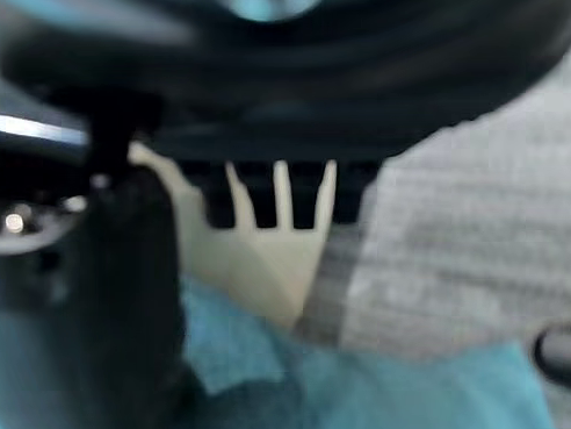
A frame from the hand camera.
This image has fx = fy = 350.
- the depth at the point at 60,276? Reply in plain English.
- The camera sees the point at 60,276 at a depth of 6.6 cm.
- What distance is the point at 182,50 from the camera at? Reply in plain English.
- The camera is separated from the point at 182,50 by 5.0 cm.
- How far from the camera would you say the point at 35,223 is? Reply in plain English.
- The point at 35,223 is at a depth of 6.8 cm.
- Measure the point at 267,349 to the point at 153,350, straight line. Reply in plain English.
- The actual distance between the point at 267,349 and the point at 153,350 is close to 7.3 cm.
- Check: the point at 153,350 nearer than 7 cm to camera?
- no
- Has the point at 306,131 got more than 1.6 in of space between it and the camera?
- yes
